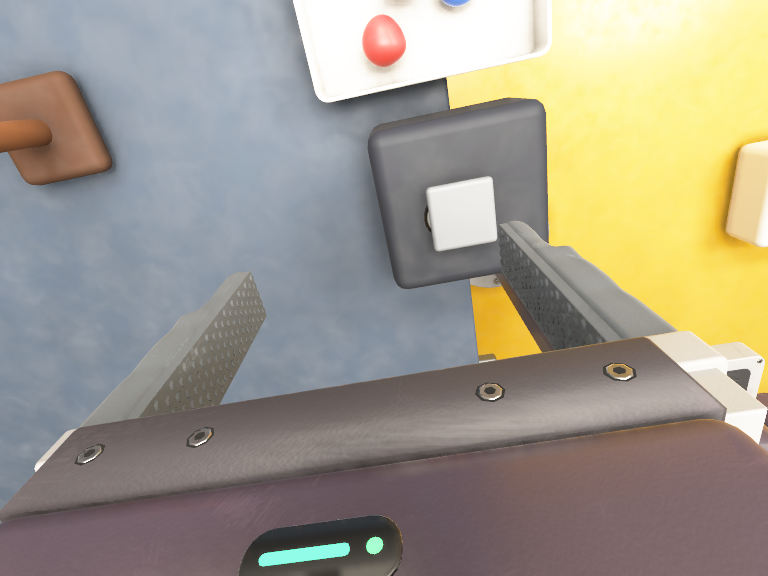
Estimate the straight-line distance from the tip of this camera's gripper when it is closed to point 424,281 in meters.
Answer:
0.23

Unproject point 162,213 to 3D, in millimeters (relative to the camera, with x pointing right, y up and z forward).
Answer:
(-261, 88, 482)

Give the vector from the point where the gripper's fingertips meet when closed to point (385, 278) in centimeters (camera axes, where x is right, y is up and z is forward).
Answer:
(0.5, 0.5, 33.3)

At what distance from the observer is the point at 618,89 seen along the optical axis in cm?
120.8

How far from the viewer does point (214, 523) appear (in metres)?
0.05

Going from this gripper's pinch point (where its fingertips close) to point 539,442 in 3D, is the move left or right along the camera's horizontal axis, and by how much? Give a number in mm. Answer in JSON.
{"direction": "right", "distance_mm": 25}

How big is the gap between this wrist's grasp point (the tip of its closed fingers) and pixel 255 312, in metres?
0.06

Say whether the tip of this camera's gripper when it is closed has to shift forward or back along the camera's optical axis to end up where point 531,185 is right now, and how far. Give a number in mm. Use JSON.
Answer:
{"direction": "forward", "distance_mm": 188}

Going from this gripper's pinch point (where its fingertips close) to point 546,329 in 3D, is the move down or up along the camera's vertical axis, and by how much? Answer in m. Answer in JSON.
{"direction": "down", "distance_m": 0.021}

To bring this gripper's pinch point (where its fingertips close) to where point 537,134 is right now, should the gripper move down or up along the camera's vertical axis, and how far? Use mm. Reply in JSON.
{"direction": "up", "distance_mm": 126}

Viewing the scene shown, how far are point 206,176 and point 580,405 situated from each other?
485 mm

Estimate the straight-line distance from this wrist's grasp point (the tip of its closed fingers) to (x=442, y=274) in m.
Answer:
0.23

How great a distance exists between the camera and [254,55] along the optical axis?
411 mm

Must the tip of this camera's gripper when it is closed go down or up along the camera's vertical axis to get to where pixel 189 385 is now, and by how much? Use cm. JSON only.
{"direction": "down", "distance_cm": 3.6}

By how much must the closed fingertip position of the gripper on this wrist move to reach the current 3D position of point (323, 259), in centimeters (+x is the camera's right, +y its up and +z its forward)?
(-7.2, 2.8, 32.2)

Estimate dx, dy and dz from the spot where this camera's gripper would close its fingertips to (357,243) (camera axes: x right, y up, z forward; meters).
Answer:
(-0.029, 0.047, 0.313)

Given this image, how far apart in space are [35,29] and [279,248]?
0.31 m

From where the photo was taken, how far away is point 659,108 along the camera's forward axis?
1.23 meters

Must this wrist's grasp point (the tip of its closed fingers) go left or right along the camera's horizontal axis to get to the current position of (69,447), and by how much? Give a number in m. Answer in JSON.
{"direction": "left", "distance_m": 0.055}

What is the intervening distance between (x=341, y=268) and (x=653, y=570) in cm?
48.2
